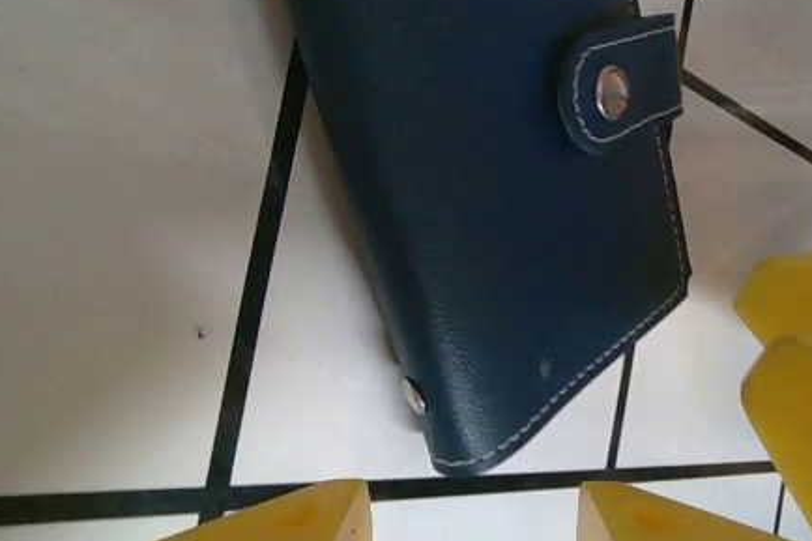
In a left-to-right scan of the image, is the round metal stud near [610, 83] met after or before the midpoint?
after

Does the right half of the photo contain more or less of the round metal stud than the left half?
more

